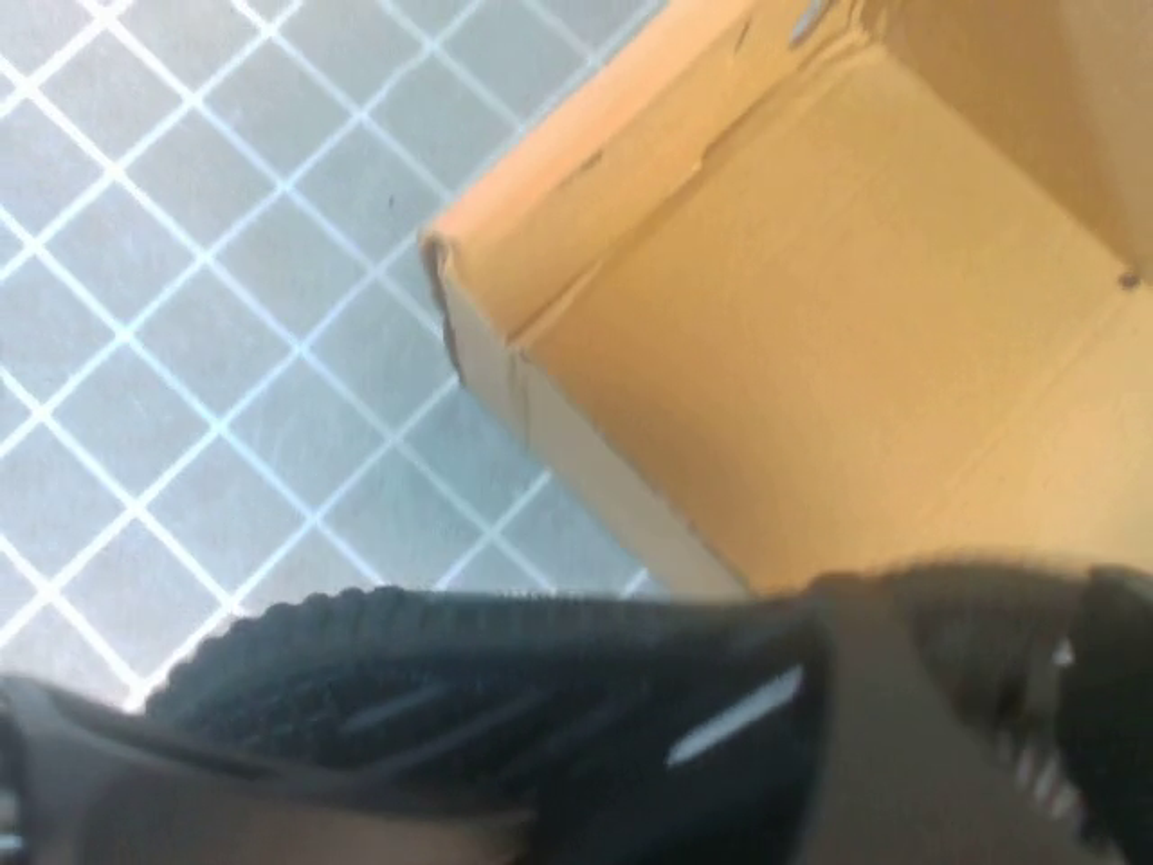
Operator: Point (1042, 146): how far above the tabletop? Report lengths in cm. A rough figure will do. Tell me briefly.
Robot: It's 3 centimeters up.
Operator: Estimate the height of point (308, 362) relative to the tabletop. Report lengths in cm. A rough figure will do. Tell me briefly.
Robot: Its height is 0 centimeters.
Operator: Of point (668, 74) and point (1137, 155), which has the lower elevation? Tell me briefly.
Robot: It's point (1137, 155).
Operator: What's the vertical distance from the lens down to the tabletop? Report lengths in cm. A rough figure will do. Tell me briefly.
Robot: The camera is at 38 centimeters.
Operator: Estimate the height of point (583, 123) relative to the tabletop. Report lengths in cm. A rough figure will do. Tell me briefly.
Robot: Its height is 12 centimeters.
